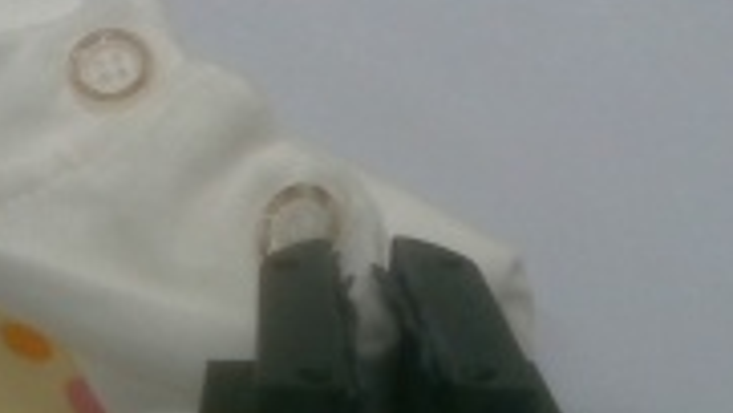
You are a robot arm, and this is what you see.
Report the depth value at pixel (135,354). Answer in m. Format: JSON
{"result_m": 0.109}
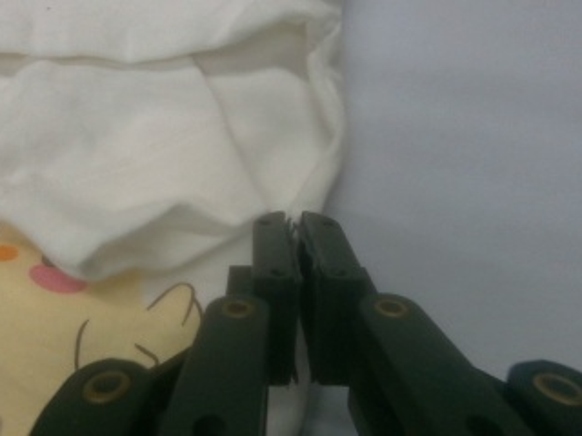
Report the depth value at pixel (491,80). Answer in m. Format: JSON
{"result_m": 0.151}
